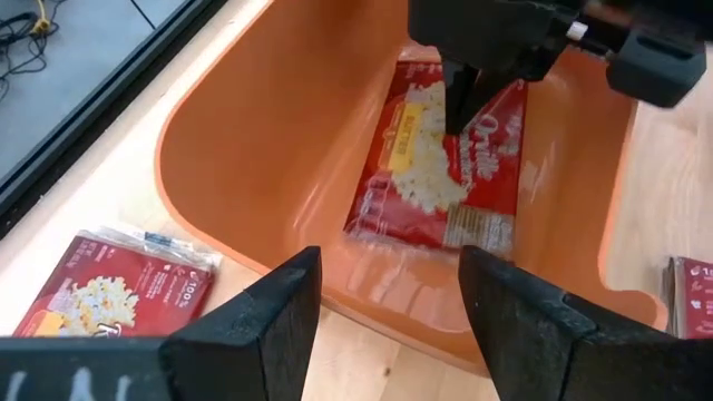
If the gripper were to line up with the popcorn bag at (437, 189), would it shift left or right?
right
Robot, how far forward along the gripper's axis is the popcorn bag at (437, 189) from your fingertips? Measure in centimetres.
13.2 centimeters
